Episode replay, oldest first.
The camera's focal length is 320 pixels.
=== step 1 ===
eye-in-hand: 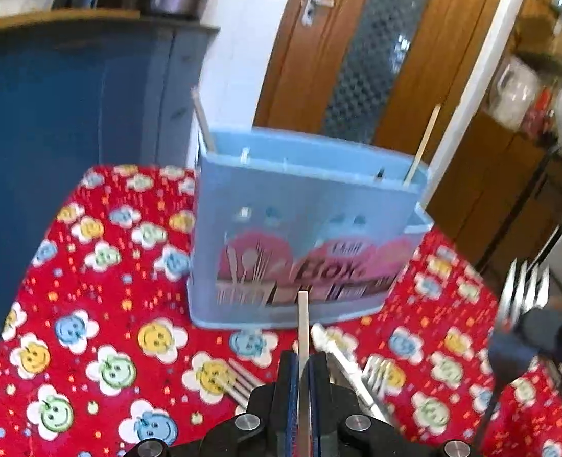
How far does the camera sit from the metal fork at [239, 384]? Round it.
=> 8 inches.
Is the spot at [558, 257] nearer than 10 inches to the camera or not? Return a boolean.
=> false
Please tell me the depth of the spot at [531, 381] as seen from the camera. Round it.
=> The spot at [531, 381] sits about 10 inches away.
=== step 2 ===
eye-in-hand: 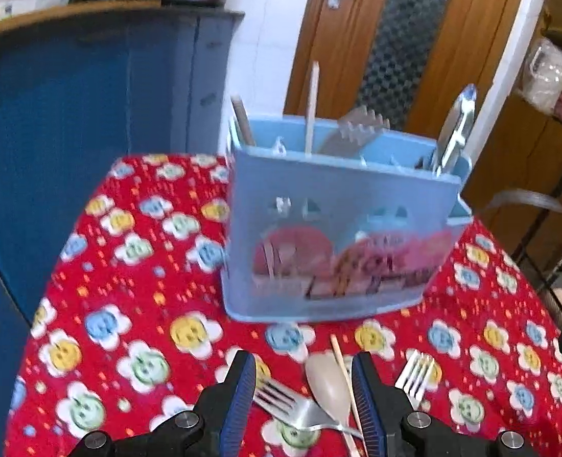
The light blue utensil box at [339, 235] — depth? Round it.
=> Approximately 8 inches.
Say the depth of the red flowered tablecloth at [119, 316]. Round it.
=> Maybe 9 inches.
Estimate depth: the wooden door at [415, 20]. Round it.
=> I'd say 41 inches.
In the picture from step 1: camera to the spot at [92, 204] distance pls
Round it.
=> I'd estimate 13 inches.
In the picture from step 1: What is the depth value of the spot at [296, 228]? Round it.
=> 8 inches.
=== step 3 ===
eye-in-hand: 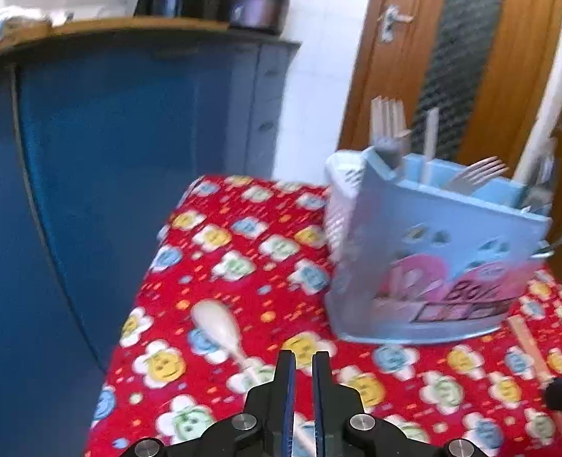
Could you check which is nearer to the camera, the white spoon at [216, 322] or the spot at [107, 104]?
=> The white spoon at [216, 322] is nearer the lens.
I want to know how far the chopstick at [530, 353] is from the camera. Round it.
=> The camera is 9 inches from the chopstick at [530, 353].
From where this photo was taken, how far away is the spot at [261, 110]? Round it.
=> Maybe 47 inches.
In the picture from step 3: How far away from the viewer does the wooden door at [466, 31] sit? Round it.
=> About 39 inches.
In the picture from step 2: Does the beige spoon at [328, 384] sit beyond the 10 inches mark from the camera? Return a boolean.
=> false
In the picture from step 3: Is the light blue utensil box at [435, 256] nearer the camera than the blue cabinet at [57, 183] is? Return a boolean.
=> true
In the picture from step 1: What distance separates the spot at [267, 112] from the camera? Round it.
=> 55 inches or so.
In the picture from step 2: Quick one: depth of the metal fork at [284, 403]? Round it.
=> It's roughly 7 inches from the lens.
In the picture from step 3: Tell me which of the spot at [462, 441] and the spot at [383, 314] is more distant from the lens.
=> That's the spot at [383, 314].
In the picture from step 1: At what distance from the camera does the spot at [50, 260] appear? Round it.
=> About 10 inches from the camera.
